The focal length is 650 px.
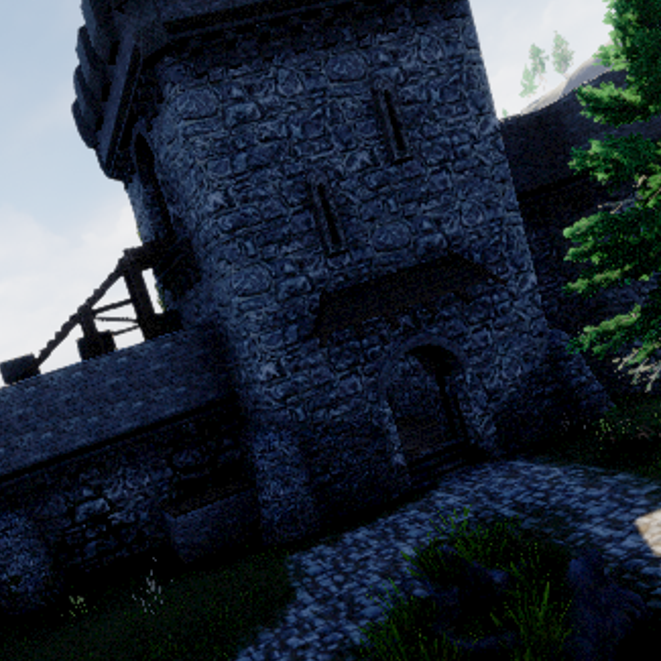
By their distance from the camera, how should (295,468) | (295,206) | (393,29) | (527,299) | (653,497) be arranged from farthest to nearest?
(527,299) → (393,29) → (295,206) → (295,468) → (653,497)

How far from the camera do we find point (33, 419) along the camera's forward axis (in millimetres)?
18739

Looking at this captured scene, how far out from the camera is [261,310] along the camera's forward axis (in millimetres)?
18980

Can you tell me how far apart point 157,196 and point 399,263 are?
9.46m

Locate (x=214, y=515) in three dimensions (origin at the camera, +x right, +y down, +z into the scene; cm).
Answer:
(-353, 565, 1892)

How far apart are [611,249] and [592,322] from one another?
13.4 meters

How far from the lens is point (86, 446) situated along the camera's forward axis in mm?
19266

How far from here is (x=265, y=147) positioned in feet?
64.1

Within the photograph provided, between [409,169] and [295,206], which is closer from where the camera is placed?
[295,206]

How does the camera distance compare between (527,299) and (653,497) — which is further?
(527,299)

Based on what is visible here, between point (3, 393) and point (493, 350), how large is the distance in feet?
50.5

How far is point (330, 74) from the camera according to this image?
811 inches

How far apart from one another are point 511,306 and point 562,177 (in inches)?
249

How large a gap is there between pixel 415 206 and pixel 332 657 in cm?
1430

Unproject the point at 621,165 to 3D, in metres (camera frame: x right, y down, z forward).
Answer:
(5.28, -2.90, 14.28)

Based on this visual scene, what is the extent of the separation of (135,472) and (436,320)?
10721mm

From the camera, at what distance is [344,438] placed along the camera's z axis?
768 inches

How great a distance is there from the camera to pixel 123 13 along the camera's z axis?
18.6 m

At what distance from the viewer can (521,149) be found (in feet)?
86.2

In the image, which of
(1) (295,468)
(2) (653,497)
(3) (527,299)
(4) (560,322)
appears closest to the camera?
(2) (653,497)

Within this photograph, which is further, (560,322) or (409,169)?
(560,322)

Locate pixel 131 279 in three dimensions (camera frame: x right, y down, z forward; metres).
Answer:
(-7.14, -1.74, 22.88)

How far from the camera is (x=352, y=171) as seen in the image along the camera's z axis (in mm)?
20607
